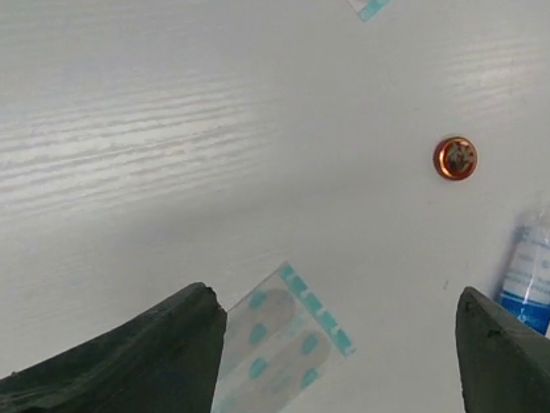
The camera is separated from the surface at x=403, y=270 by 33.2 centimetres.
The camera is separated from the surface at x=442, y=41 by 33.3 centimetres.
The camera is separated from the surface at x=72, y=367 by 9.4 centimetres.
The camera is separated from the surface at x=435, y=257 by 33.6 centimetres.
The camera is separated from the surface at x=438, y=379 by 33.8 centimetres.
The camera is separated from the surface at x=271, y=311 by 31.9 centimetres.
